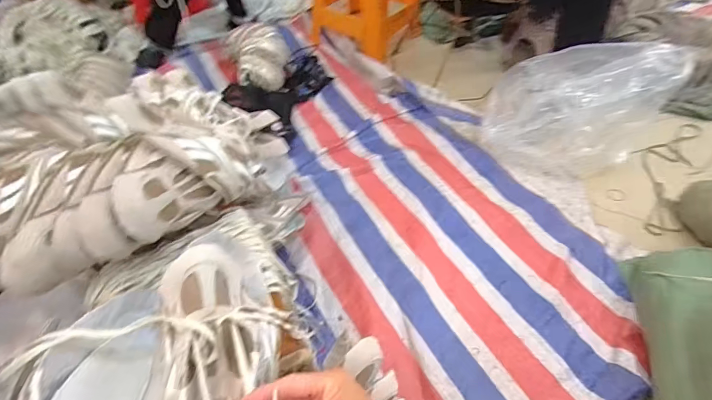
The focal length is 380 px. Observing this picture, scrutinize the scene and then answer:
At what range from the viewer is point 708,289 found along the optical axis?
0.709 meters

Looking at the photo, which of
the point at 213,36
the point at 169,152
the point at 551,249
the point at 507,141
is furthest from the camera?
the point at 213,36

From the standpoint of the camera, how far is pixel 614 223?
1025 mm

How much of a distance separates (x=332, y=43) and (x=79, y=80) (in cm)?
89.7

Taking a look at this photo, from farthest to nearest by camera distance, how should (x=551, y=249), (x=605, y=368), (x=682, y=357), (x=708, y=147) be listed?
1. (x=708, y=147)
2. (x=551, y=249)
3. (x=605, y=368)
4. (x=682, y=357)

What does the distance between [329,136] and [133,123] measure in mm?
733

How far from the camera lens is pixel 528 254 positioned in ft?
3.183

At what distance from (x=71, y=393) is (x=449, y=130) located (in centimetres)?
111.8

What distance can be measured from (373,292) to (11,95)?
762 millimetres

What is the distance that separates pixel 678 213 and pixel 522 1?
746mm

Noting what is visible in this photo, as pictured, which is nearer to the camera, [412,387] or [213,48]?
[412,387]

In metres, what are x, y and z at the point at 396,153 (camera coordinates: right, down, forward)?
(0.126, -0.147, 1.174)

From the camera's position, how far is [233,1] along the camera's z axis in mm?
1529

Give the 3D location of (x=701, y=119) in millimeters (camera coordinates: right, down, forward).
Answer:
(1177, -275, 1289)

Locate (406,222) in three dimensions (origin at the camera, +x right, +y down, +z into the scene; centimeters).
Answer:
(13.7, 6.2, 102.8)

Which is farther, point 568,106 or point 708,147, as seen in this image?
point 708,147

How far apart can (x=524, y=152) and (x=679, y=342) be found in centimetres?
59.5

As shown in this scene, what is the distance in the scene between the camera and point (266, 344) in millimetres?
422

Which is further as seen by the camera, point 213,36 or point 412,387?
point 213,36

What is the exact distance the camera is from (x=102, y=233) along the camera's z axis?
47.8 cm

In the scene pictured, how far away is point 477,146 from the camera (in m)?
1.178

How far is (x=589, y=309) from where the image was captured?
865 mm

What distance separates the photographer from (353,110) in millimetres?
1303
